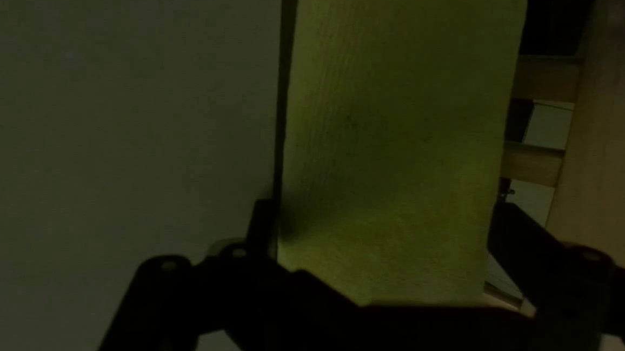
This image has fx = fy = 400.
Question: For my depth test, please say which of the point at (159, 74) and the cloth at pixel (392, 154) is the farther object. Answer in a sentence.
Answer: As for the point at (159, 74) and the cloth at pixel (392, 154), the farther away is the cloth at pixel (392, 154).

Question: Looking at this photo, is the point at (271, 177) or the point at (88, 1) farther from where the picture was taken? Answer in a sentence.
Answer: In terms of distance to the camera, between the point at (271, 177) and the point at (88, 1) the larger belongs to the point at (271, 177).

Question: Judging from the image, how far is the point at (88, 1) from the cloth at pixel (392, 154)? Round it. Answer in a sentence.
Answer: Measured point to point, the point at (88, 1) and the cloth at pixel (392, 154) are 0.11 m apart.

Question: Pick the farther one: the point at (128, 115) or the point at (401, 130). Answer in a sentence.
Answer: Comparing how far the point at (128, 115) and the point at (401, 130) are from the camera, the farther is the point at (401, 130).

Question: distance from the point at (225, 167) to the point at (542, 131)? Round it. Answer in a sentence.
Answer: The point at (542, 131) lies at a distance from the point at (225, 167) of about 0.22 m.

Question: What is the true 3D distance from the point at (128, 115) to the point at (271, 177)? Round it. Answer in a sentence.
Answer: The straight-line distance between the point at (128, 115) and the point at (271, 177) is 0.06 m.

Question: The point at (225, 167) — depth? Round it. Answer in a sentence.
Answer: The camera is separated from the point at (225, 167) by 0.14 m.

